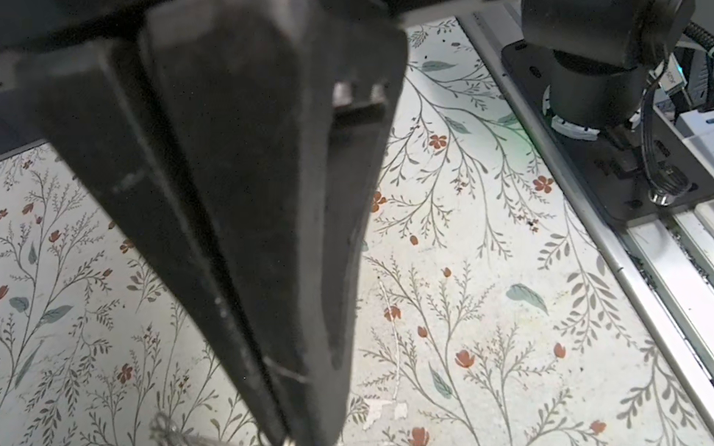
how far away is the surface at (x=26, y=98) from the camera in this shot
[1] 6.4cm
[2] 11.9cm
1
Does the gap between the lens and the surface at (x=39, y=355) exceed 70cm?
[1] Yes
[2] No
2
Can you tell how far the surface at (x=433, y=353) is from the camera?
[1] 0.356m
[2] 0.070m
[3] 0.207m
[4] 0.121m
1
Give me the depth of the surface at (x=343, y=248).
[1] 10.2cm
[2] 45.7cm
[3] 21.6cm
1
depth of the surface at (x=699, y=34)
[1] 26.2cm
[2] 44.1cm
2
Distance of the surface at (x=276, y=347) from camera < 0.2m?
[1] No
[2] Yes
2
